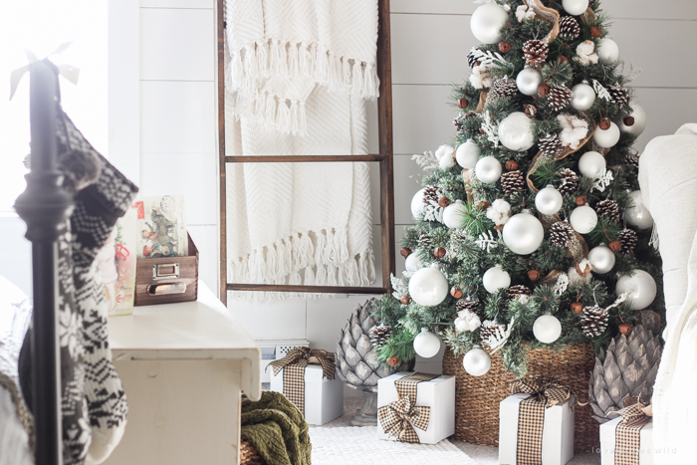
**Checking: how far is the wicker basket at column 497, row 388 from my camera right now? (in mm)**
Its depth is about 2442 mm.

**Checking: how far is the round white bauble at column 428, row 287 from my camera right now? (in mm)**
Its depth is about 2412 mm.

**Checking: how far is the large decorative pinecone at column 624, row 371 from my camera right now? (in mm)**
Its depth is about 2280 mm.

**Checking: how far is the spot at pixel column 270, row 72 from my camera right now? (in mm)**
Its depth is about 2691 mm.

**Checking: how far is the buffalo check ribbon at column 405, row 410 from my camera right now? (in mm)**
Its depth is about 2450 mm.

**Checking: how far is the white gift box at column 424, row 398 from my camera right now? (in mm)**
Its depth is about 2438 mm.

